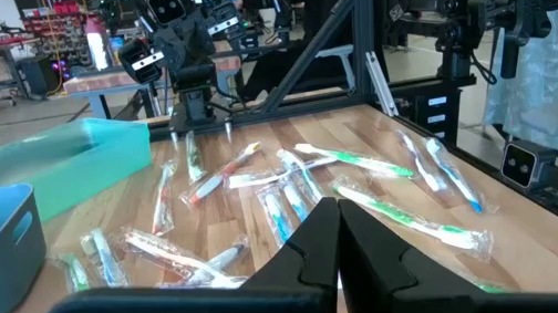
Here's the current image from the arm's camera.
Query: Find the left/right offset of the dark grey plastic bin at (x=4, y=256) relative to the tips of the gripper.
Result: 277 mm left.
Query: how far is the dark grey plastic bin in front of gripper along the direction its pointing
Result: Around 170 mm.
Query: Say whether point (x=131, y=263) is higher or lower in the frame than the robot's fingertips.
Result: Lower.
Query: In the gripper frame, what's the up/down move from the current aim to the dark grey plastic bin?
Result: 134 mm down.
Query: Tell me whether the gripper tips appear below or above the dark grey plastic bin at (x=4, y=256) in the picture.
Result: Above.
